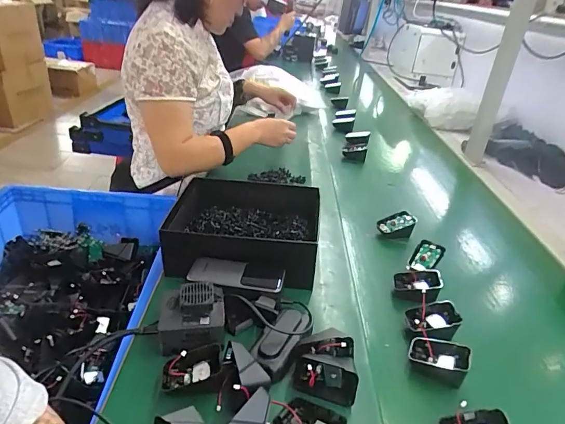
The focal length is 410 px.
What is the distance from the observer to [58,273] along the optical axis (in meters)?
0.799

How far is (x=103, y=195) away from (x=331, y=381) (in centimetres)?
67.6

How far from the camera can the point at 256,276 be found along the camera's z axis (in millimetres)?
615

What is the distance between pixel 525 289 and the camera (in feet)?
4.028

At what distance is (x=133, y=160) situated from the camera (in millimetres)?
1068

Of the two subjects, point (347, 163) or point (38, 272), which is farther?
point (347, 163)

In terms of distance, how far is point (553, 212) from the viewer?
3.414ft

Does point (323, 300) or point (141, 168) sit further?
point (141, 168)

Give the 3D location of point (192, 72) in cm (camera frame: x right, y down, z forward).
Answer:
(-19.6, -30.4, 88.9)

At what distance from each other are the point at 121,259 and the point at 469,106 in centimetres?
128.3

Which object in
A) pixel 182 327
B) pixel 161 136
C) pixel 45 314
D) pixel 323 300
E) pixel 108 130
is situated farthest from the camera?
pixel 108 130

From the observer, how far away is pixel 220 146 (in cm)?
94.7

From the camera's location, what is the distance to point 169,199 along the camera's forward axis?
0.909 m

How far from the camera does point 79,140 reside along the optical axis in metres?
1.569

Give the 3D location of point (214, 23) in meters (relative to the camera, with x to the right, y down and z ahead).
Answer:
(-0.167, -0.462, 0.998)

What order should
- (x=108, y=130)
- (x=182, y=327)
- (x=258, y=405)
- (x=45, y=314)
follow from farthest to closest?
(x=108, y=130)
(x=45, y=314)
(x=182, y=327)
(x=258, y=405)

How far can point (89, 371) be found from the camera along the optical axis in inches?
24.20

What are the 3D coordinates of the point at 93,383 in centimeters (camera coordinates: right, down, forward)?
(-28.1, 25.4, 60.7)

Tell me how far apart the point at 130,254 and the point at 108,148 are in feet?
2.626

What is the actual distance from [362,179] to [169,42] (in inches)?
22.78

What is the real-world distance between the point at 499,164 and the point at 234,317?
3.387 feet

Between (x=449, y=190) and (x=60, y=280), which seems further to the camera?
(x=449, y=190)

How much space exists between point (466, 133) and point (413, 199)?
2.369 feet
